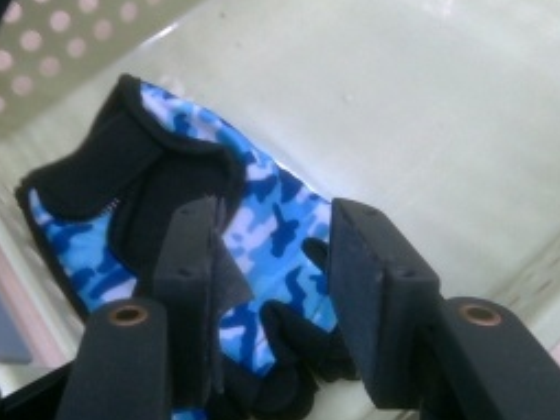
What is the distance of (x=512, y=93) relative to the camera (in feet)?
0.680

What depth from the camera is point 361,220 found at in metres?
0.094

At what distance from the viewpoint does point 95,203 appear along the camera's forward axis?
162 mm

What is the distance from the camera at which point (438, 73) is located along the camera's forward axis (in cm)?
21.4

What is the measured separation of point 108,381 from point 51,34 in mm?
192

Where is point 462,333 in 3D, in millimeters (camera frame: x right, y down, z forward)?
(25, 17, 68)

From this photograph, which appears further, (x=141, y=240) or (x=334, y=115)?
(x=334, y=115)

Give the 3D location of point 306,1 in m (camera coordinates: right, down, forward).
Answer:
(0.013, -0.103, 0.237)

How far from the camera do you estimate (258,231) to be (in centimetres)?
16.0

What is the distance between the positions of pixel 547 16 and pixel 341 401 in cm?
18.8

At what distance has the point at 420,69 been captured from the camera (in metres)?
0.216

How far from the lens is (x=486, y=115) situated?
0.204m

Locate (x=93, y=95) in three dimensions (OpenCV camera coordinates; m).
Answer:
(-0.091, -0.056, 0.224)

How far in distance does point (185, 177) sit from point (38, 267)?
5.8 centimetres

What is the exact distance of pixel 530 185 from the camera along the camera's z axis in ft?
0.624

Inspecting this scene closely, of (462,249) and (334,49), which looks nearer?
(462,249)

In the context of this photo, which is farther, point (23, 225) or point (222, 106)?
point (222, 106)

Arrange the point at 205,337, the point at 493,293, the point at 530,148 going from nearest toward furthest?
the point at 205,337 < the point at 493,293 < the point at 530,148

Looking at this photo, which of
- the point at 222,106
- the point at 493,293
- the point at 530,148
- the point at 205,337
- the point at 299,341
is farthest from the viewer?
the point at 222,106

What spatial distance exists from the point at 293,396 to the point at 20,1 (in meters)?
0.181

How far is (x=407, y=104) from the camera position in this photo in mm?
209

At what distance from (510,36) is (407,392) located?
7.59 inches

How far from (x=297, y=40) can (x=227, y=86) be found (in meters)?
0.041
